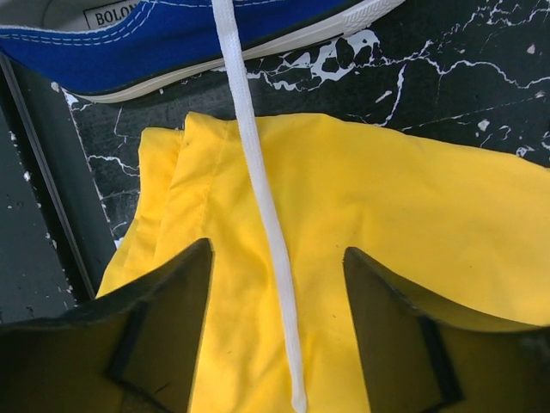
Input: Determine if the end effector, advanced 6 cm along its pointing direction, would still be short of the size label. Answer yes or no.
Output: Yes.
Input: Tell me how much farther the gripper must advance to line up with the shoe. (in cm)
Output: The shoe: 8.1 cm.
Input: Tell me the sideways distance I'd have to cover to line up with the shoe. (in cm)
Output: Roughly 7.8 cm to the left for the shoe.
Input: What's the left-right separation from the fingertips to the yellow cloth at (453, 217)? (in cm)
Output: 9.8 cm to the right.
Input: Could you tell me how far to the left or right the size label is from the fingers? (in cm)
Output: 9.4 cm to the left, roughly.
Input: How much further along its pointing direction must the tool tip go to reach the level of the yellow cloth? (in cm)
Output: Close to 3.4 cm.
